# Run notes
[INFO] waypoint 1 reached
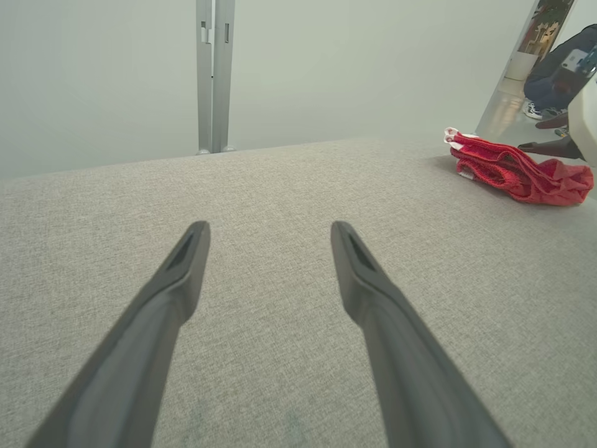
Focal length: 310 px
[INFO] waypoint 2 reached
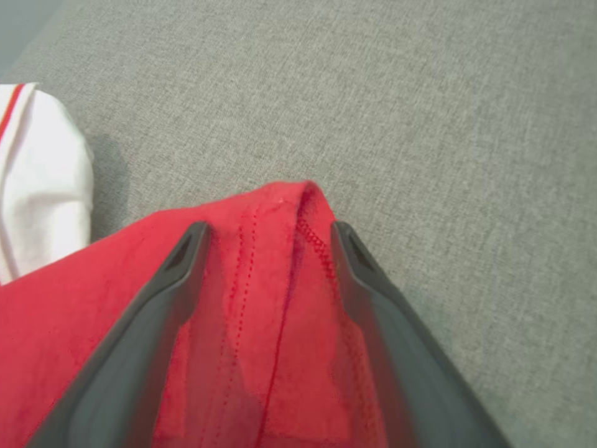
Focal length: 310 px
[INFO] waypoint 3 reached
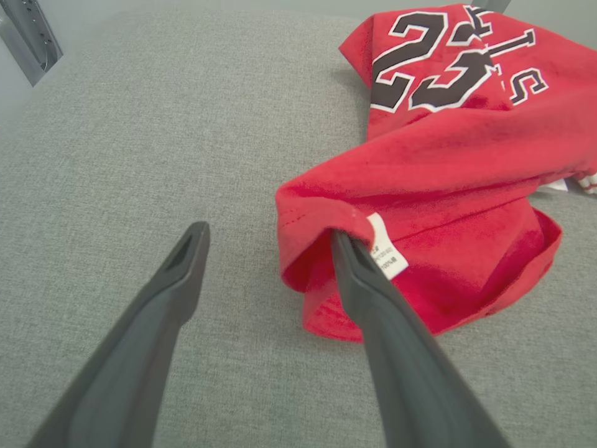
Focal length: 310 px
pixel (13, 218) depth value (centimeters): 18.3
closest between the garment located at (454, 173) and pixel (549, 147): garment located at (454, 173)
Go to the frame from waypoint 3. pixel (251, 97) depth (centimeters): 26.2
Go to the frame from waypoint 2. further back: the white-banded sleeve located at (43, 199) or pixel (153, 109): pixel (153, 109)
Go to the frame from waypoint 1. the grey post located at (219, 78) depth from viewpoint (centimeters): 62.7
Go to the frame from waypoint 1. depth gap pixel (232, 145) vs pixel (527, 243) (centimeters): 40.0
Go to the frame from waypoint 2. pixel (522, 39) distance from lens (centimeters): 14.7
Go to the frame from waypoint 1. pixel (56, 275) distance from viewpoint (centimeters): 18.6
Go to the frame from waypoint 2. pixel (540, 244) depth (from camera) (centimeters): 11.9
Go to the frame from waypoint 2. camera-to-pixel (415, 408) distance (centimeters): 5.7
